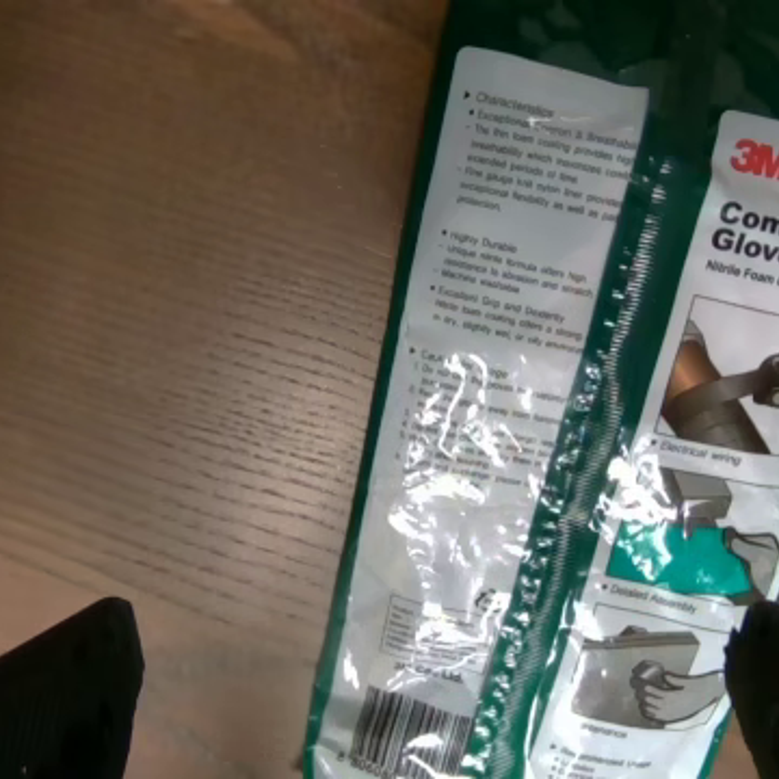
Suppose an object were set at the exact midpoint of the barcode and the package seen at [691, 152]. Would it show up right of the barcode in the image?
yes

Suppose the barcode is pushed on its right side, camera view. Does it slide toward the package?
no

